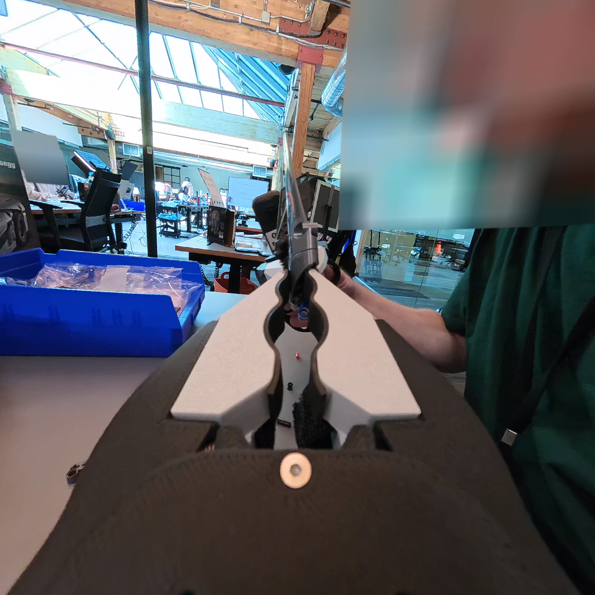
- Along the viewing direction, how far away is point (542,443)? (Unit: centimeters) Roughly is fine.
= 24
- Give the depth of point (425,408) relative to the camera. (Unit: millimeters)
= 64
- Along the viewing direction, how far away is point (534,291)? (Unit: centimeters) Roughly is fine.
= 26
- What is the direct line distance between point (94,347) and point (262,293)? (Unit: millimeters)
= 355
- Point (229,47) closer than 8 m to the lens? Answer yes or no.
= yes
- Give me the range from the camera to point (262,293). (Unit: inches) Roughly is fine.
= 4
